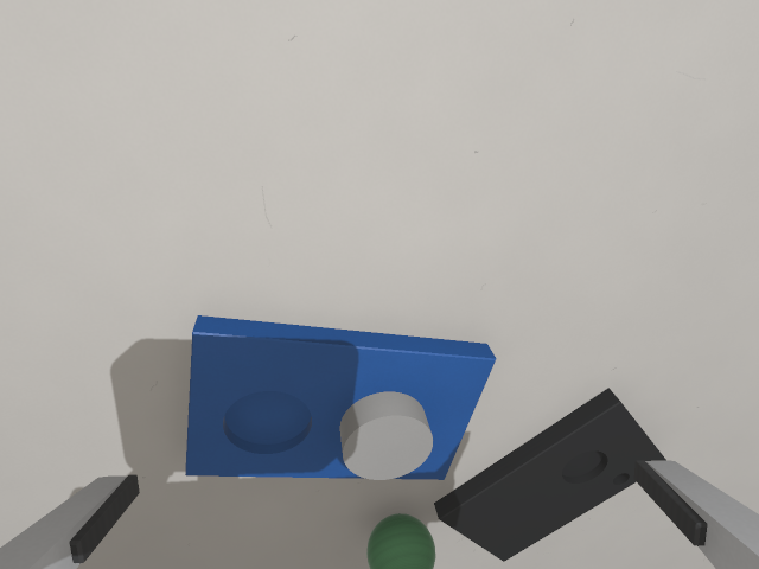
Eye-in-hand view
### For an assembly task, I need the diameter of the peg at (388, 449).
3 cm

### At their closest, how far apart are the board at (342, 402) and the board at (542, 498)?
2 cm

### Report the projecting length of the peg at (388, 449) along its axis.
1 cm

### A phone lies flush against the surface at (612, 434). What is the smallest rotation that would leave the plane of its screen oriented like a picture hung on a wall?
90°

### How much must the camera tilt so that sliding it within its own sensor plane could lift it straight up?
59°

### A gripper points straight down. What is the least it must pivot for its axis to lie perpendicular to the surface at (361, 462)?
0°

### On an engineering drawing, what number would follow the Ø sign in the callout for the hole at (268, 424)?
3 cm

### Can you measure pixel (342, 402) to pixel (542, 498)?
12 cm

